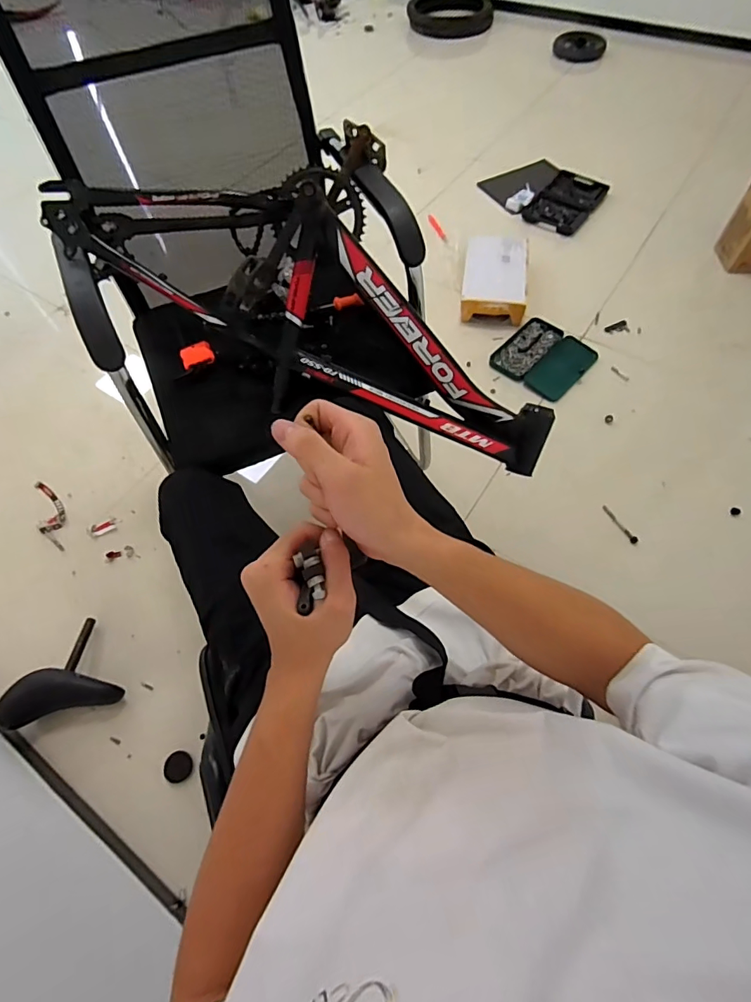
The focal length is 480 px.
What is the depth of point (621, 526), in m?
1.140
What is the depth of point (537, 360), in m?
1.413
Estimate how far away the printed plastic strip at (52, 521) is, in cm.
124.7
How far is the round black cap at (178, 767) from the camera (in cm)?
95.1
